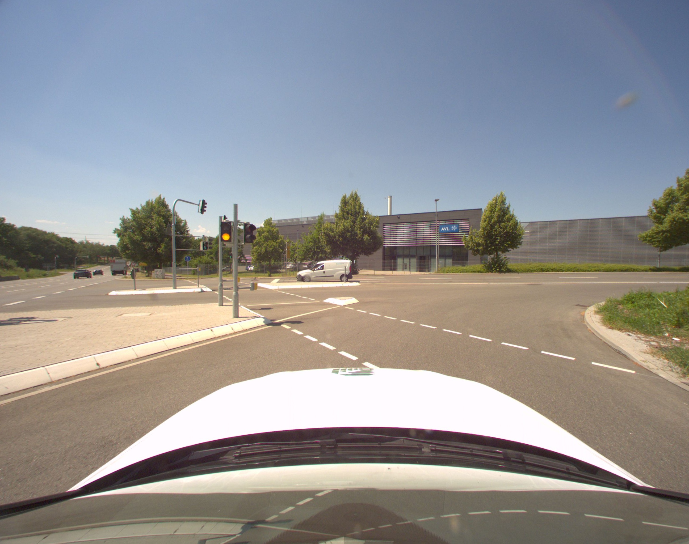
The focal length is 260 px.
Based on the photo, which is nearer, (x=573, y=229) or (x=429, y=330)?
(x=429, y=330)

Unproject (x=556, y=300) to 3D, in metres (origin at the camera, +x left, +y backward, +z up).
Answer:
(-9.70, -12.07, -1.39)

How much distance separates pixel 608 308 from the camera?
8221mm

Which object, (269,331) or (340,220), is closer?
(269,331)

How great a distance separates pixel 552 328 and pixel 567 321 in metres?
1.52

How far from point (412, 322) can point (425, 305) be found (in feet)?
10.3

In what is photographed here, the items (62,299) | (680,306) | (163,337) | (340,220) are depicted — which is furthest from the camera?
(340,220)

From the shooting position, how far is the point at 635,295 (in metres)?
11.1

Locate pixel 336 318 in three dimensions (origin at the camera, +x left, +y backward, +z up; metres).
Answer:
(0.41, -7.99, -1.48)

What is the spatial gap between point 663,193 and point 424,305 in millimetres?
32424

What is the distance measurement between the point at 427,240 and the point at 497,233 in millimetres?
26658

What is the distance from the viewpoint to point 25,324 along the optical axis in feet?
20.9

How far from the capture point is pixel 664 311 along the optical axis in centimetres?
728

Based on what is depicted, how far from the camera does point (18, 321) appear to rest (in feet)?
22.3

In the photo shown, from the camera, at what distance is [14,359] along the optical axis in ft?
13.1

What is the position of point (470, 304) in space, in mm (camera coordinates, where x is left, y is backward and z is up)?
(-5129, -10927, -1411)

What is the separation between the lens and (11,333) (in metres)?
5.51

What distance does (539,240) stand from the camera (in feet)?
140

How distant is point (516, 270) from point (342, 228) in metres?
21.2

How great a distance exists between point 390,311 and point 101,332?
25.5 feet

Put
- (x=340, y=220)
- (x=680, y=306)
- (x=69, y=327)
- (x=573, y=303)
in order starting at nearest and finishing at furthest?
(x=69, y=327) → (x=680, y=306) → (x=573, y=303) → (x=340, y=220)

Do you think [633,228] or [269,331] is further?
[633,228]

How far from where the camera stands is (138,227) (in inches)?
1338
